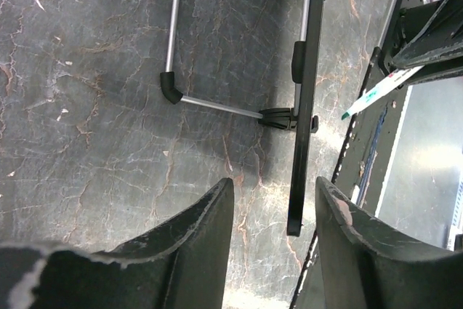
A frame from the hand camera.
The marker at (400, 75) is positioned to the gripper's right.
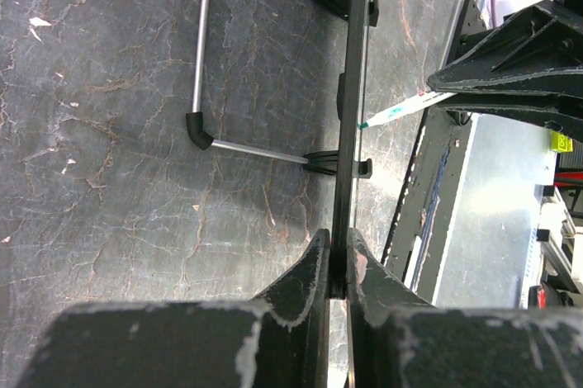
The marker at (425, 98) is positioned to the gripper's right.
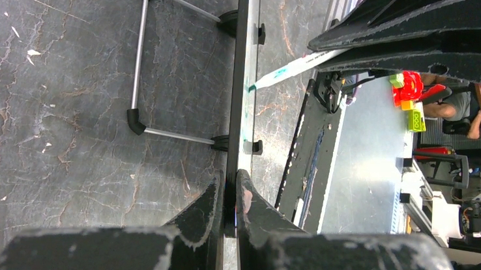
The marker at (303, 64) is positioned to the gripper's right.
